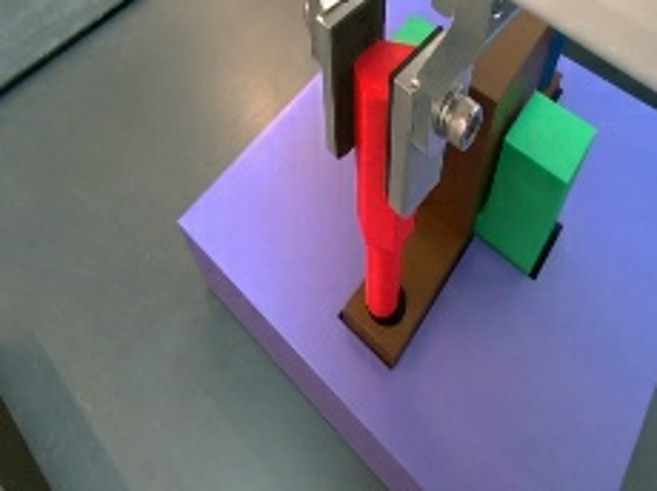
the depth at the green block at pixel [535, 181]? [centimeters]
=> ~19.3 cm
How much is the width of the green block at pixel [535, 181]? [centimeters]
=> ~3.1 cm
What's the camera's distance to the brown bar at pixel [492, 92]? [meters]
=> ~0.170 m
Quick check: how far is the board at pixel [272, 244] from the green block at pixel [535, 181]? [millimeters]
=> ~132 mm
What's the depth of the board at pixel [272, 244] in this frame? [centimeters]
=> ~23.8 cm
